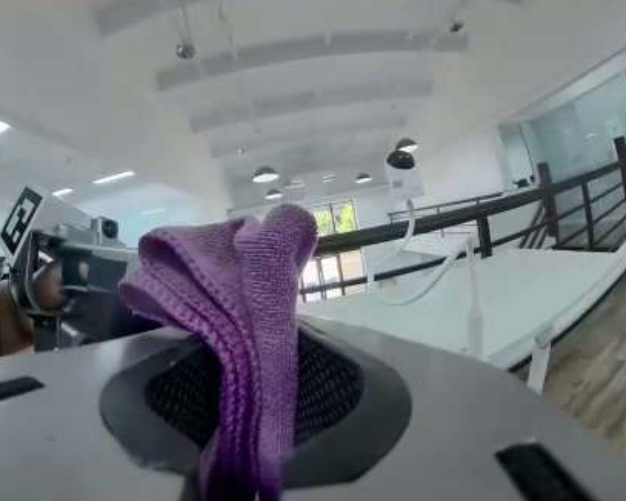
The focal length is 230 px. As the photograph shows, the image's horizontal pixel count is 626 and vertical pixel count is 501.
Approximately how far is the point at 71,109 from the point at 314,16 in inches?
137.59

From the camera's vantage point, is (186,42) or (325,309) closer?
(325,309)

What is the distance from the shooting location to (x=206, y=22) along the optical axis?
190.8cm

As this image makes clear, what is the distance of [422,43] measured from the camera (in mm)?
3245

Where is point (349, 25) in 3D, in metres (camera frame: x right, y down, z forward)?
(0.788, -3.432, 2.656)

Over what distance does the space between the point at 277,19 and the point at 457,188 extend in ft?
18.488

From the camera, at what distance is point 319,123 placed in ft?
18.276

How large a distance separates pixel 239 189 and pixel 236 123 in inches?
139.07

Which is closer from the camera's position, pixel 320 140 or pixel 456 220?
pixel 456 220

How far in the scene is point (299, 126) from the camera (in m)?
5.534

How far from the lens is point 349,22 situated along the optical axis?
258.9 centimetres

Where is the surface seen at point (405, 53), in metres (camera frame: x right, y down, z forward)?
(1.999, -3.626, 3.470)

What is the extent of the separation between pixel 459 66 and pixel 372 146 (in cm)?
374.3

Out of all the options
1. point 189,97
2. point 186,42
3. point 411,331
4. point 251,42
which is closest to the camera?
point 411,331

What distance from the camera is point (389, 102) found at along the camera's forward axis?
5.082 meters

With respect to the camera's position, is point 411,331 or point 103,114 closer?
point 411,331

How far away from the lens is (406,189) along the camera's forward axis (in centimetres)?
53.2

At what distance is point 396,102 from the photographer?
5.122 metres

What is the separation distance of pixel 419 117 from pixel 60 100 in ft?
25.874

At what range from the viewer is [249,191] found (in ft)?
26.032

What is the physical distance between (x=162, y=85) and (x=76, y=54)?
1.785m

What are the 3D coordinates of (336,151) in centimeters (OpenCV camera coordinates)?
(84.0, -317.7, 718.2)

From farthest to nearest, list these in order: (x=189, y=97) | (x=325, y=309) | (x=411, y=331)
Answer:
(x=189, y=97)
(x=325, y=309)
(x=411, y=331)
